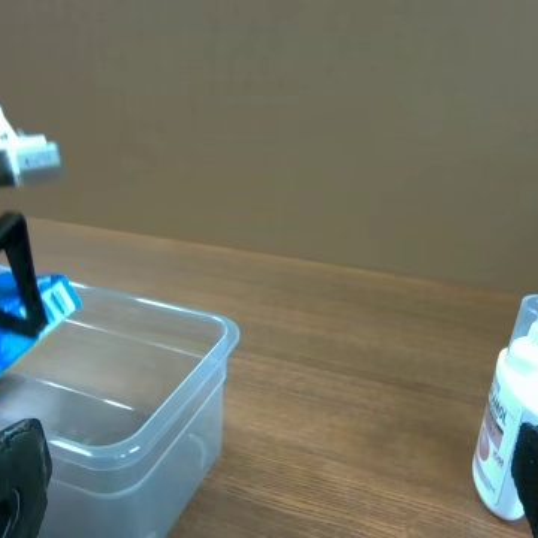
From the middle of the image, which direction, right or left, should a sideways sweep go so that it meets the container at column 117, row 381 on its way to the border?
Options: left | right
left
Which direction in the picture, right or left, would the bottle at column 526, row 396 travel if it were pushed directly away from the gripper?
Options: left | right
right
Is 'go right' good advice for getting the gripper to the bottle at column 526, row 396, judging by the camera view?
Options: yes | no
yes
